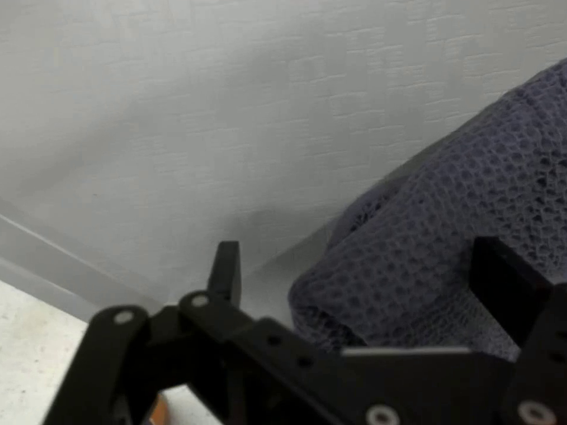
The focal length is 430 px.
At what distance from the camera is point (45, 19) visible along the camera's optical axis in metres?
0.164

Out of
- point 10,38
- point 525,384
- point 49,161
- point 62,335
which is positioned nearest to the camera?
point 525,384

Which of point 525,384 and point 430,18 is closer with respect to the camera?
point 525,384

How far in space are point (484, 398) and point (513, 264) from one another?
6.4cm

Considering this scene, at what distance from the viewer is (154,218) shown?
20.4 centimetres

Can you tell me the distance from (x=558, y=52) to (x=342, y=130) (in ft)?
0.308

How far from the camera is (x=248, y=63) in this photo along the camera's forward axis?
0.576 feet

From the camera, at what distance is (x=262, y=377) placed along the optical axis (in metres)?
0.086

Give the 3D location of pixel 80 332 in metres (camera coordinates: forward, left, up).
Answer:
(0.234, 0.111, -0.066)

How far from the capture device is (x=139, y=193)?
19.8cm

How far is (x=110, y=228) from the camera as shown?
8.07 inches

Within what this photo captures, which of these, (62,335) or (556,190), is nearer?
(556,190)

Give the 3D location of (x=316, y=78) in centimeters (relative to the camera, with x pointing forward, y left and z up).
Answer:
(18.0, -1.4, 5.6)

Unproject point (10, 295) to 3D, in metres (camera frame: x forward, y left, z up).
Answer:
(0.221, 0.141, -0.043)

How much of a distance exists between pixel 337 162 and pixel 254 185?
0.039 meters

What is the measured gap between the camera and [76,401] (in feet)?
0.258

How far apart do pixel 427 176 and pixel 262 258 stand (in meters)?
0.091

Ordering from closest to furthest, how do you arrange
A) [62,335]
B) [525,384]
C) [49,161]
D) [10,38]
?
[525,384] < [10,38] < [49,161] < [62,335]

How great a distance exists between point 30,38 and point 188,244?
0.109 m

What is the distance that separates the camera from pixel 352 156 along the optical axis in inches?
7.71

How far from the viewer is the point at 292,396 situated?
7.8 cm

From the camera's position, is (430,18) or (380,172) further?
(380,172)

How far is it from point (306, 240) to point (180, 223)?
6.2 cm
